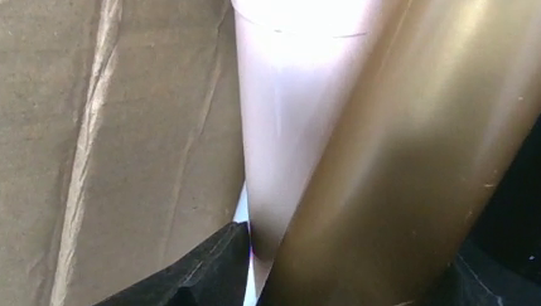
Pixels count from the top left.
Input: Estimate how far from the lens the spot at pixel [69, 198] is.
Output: The depth is 13.7 centimetres.
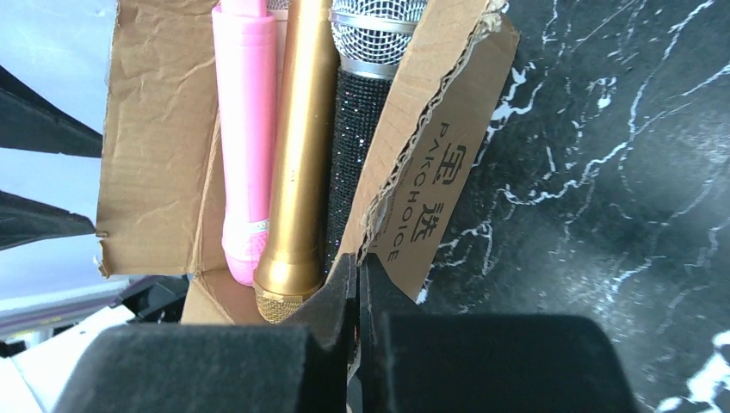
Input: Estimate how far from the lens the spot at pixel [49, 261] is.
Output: The depth is 57.2 centimetres.
